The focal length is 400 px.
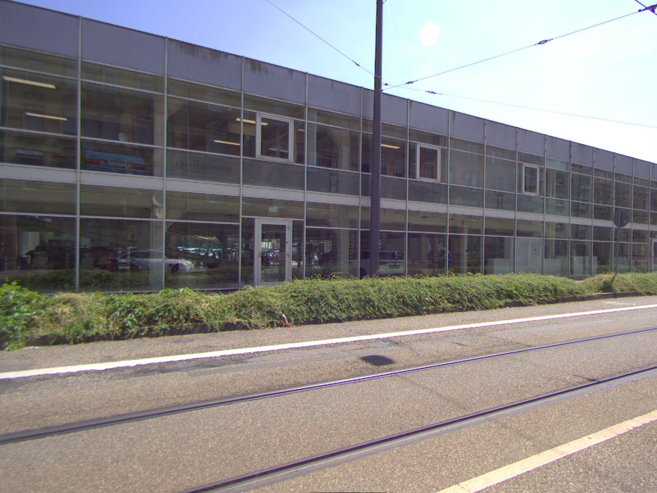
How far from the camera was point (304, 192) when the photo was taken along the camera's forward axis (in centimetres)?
1376

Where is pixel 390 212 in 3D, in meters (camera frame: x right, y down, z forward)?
(2.62, -1.36, 16.81)

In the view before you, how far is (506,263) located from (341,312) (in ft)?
43.7

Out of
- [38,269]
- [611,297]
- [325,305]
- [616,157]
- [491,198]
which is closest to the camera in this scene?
[325,305]

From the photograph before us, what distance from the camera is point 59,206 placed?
1460 cm

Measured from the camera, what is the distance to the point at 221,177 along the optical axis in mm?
12542

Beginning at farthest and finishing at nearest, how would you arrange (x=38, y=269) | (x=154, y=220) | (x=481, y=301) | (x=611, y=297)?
(x=38, y=269) → (x=611, y=297) → (x=154, y=220) → (x=481, y=301)

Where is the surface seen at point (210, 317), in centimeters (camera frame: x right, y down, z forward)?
(-219, 128, 771)

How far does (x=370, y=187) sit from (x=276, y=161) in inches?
137

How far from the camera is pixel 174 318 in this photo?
7.51 metres

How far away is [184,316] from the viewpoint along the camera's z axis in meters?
7.52

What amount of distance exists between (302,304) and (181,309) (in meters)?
2.34

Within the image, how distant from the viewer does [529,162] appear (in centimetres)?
1940

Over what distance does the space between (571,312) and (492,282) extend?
223 centimetres

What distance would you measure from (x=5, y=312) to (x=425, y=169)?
18979mm

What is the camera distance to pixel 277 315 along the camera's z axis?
8.10 meters

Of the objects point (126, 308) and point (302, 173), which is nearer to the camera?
point (126, 308)

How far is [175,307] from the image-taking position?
24.7ft

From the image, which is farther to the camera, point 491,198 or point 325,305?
point 491,198

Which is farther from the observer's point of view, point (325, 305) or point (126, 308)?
point (325, 305)

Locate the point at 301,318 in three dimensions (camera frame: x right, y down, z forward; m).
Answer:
(-0.54, 1.41, 8.28)

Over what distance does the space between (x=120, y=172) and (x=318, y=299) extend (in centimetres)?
727

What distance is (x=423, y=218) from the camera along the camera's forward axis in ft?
57.8
